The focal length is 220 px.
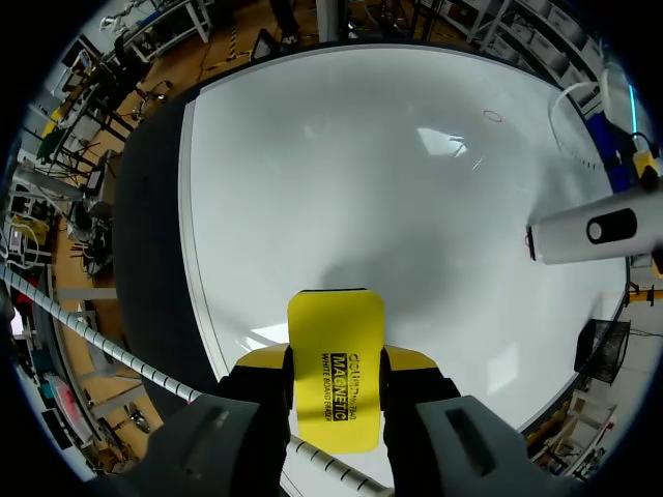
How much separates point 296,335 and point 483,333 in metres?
0.171

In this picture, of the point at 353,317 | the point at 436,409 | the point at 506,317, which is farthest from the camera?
the point at 506,317

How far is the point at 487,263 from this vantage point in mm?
166

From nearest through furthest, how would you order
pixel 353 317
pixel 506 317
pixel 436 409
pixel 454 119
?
pixel 436 409 → pixel 353 317 → pixel 506 317 → pixel 454 119

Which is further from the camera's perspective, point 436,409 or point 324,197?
point 324,197

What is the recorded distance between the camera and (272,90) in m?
0.190

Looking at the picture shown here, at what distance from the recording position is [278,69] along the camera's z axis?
0.195 meters

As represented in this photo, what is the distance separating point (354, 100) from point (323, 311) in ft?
0.674

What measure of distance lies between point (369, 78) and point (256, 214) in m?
0.200

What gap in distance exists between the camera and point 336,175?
17.6 cm

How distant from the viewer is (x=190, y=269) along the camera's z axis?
169mm

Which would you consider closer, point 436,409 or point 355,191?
point 436,409

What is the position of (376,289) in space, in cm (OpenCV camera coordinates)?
(3.1, 2.8, 16.6)

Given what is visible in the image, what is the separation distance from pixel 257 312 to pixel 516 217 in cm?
26.7

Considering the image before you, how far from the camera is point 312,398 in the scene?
91 mm

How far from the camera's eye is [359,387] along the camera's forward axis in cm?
9.2

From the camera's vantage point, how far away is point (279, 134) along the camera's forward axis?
18.2 cm

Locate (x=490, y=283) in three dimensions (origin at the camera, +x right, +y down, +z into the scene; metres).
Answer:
(0.142, 0.027, 0.164)

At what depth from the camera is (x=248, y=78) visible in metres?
0.194

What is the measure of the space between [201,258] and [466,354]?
0.256 m

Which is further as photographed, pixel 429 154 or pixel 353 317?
pixel 429 154

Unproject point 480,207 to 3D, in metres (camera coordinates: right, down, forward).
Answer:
(0.136, -0.043, 0.172)
